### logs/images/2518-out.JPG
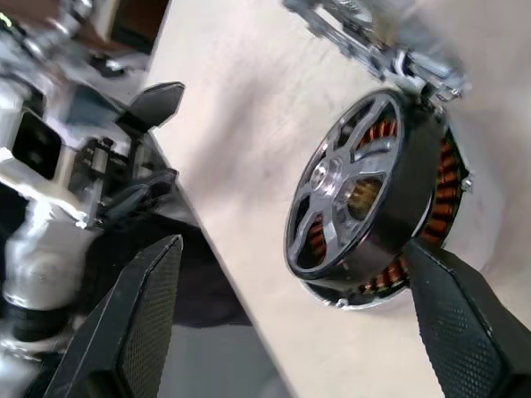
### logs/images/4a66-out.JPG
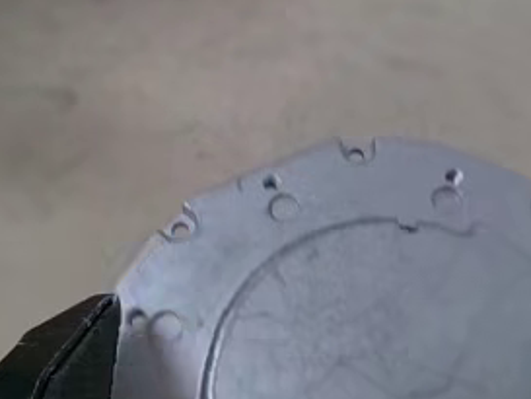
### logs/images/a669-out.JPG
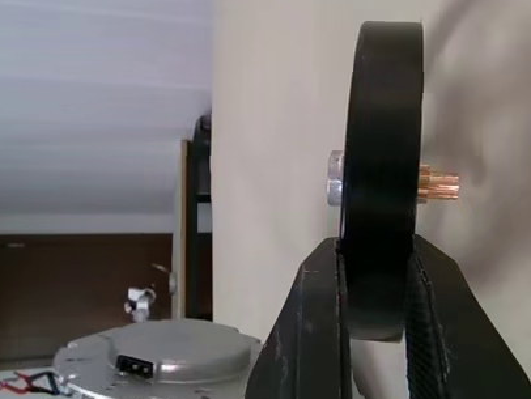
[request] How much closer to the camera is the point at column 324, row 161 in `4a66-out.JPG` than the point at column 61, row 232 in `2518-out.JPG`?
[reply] 15.6 centimetres
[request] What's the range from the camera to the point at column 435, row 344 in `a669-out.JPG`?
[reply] 7.1 centimetres
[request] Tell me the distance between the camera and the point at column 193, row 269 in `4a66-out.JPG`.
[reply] 10.5 centimetres
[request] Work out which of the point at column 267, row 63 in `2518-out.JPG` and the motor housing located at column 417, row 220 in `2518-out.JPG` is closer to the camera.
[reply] The motor housing located at column 417, row 220 in `2518-out.JPG`
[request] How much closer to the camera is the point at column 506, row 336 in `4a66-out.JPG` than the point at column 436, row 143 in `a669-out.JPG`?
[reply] 6.3 centimetres
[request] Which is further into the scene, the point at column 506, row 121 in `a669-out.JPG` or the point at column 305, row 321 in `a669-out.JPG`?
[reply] The point at column 506, row 121 in `a669-out.JPG`
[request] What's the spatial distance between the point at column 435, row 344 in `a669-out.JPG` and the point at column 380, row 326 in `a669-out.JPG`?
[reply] 2.8 centimetres
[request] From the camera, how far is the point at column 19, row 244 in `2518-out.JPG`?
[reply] 27.2 centimetres
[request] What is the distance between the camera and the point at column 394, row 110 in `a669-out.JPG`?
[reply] 9.1 centimetres
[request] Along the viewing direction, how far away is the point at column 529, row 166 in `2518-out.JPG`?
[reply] 12.8 centimetres
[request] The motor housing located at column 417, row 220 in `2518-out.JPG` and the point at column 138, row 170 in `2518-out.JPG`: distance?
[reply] 21.6 centimetres
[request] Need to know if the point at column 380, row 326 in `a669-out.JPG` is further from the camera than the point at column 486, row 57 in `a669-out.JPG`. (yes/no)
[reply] No
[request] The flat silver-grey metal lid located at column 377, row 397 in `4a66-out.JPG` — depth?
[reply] 9.5 centimetres
